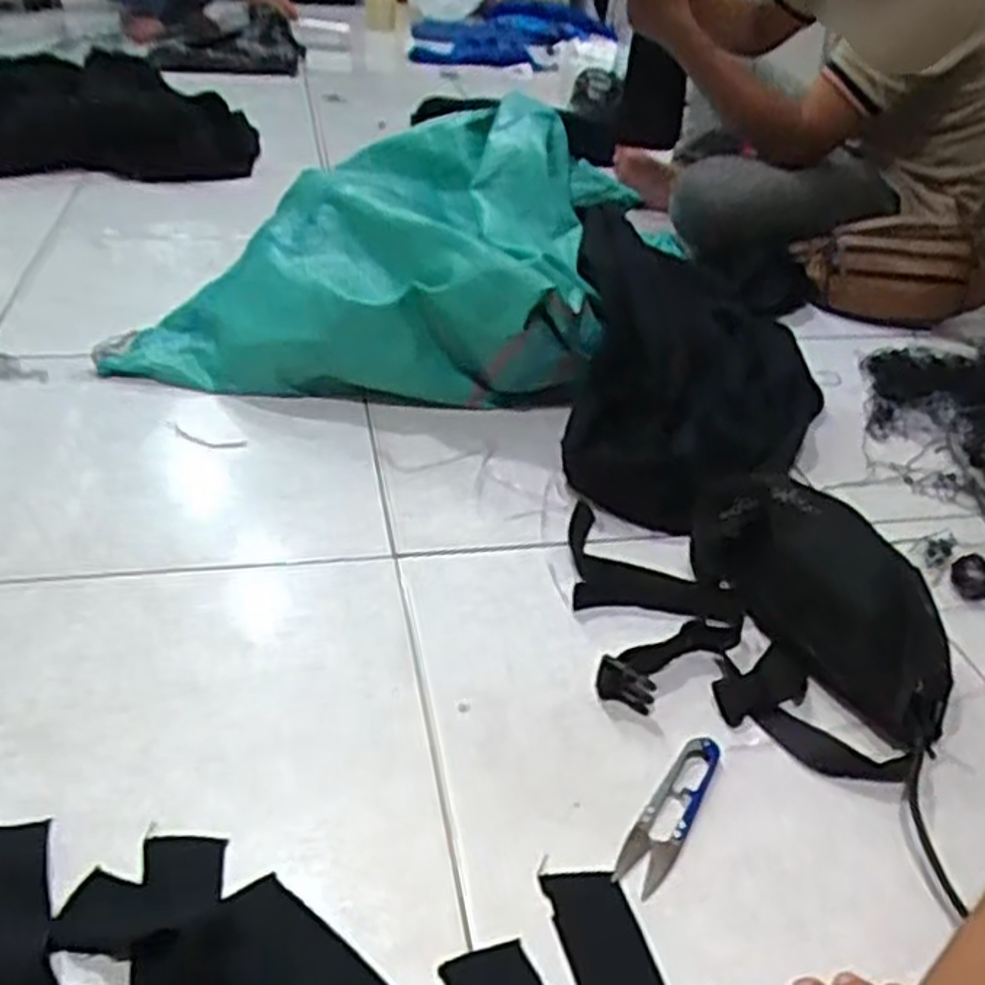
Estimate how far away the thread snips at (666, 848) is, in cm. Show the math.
Edge pixels: (700, 737), (620, 880)
True span ~ 9.6 cm
Span in the image = sqrt((700 - 620)**2 + (880 - 737)**2) = 164 px
Focal length ~ 950 px
Depth = focal length * true span / span in the image = 950 * 9.6 / 164 = 55.6 cm
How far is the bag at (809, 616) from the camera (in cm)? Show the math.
Edge pixels: (567, 542), (952, 674)
True span ~ 28.8 cm
Span in the image = sqrt((952 - 567)**2 + (674 - 542)**2) = 407 px
Depth = focal length * true span / span in the image = 950 * 28.8 / 407 = 67.2 cm
